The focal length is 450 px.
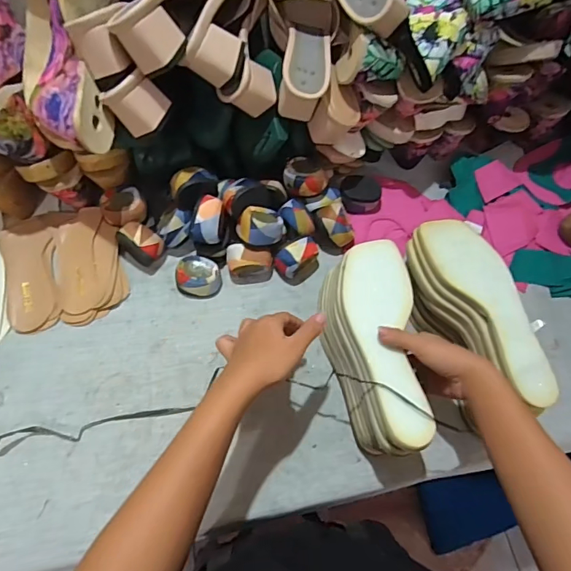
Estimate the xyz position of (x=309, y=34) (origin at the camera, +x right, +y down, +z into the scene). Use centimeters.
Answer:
(3.1, -32.0, 56.7)

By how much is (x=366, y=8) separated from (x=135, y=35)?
0.829 ft

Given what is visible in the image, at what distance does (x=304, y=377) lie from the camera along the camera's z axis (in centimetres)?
57.6

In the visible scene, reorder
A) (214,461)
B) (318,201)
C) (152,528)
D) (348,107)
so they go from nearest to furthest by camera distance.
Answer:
(152,528), (214,461), (348,107), (318,201)

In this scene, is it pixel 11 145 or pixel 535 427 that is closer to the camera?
pixel 535 427

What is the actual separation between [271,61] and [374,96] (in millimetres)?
143

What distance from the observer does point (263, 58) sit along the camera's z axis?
0.59 metres

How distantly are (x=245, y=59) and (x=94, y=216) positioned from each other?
31.1 centimetres

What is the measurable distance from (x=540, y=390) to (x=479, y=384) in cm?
9.1

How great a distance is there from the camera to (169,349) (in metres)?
0.59

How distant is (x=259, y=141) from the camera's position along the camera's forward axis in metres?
0.61

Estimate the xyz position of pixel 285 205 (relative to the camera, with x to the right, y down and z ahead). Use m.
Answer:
(0.001, -0.115, 0.648)

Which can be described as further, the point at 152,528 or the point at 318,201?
the point at 318,201

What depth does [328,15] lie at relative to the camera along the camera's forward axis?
1.920 ft

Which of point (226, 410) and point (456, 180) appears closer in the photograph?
point (226, 410)

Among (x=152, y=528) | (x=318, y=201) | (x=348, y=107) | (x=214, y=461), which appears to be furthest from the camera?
(x=318, y=201)

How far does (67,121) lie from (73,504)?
41.8 centimetres

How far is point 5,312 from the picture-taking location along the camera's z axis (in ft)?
1.93

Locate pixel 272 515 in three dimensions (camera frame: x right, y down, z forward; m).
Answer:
(-0.015, 0.258, 0.503)

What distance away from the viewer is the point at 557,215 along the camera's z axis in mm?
691

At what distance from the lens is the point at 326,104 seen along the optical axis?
56.0 cm

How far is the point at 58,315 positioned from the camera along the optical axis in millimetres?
597

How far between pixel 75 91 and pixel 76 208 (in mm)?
217
